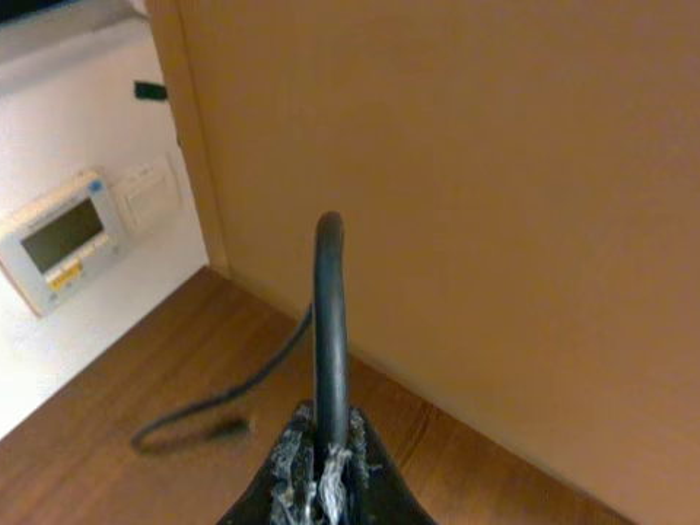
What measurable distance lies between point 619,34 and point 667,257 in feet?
0.499

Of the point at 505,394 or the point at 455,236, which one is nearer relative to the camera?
the point at 455,236

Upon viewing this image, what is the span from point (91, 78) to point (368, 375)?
1.567 ft

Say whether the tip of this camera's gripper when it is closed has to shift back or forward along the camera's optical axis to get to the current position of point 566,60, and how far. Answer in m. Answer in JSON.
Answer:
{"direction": "forward", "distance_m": 0.185}

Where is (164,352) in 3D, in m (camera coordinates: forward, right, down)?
(0.649, -0.259, 0.124)

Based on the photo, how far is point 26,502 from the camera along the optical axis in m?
0.511

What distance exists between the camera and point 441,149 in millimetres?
371

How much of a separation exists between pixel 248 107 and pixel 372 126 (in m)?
0.151

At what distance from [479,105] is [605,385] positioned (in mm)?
282

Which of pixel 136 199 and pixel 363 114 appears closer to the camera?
pixel 363 114

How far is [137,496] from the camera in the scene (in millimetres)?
526

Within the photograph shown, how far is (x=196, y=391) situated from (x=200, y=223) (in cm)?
23.5

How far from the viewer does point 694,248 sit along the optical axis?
0.307 metres

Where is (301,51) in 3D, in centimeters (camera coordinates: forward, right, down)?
(38.9, -4.1, -17.5)

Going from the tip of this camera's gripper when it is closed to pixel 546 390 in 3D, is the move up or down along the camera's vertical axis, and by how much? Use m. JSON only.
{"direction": "down", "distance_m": 0.096}

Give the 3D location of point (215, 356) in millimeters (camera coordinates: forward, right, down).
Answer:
(652, -188, 130)

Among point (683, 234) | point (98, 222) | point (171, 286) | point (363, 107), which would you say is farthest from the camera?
point (171, 286)

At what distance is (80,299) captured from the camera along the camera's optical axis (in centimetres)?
55.5

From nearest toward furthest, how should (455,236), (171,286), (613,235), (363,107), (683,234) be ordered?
(683,234) < (613,235) < (363,107) < (455,236) < (171,286)

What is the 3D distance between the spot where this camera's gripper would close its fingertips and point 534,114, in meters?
0.282

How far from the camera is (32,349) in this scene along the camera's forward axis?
20.74 inches

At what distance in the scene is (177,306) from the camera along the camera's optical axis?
0.701 m

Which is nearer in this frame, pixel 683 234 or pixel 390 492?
pixel 390 492

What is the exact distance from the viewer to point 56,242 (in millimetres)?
477

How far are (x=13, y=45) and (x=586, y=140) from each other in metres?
0.440

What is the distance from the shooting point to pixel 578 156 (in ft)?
1.027

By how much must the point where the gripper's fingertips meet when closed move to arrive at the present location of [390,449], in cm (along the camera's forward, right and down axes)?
(49.1, 5.2, 19.7)
